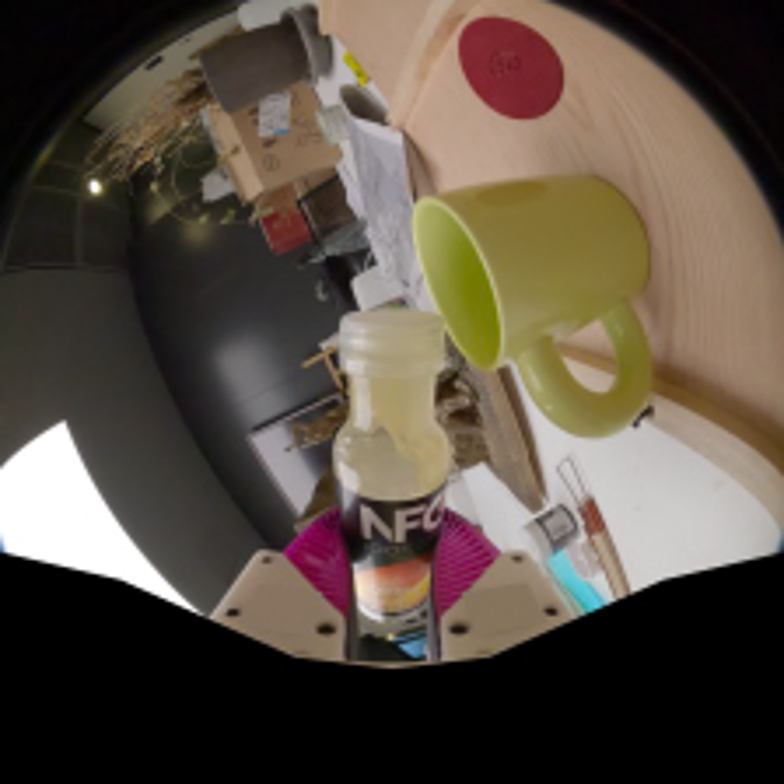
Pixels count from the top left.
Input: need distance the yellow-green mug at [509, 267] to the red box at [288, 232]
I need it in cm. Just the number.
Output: 202.2
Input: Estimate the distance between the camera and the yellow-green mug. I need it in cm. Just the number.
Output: 8.1
